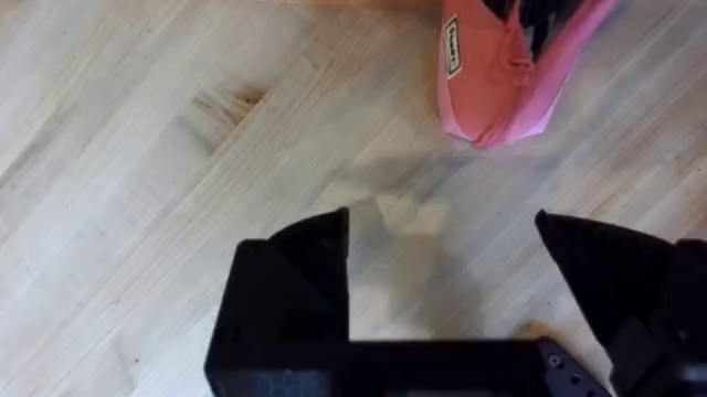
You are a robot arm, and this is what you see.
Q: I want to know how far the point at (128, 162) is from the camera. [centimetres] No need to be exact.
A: 35
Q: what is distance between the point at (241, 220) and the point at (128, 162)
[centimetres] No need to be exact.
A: 12
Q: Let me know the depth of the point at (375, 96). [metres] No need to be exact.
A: 0.32
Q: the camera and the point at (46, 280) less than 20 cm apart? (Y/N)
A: N
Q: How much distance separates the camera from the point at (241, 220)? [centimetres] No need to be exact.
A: 34
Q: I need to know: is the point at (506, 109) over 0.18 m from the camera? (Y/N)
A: Y
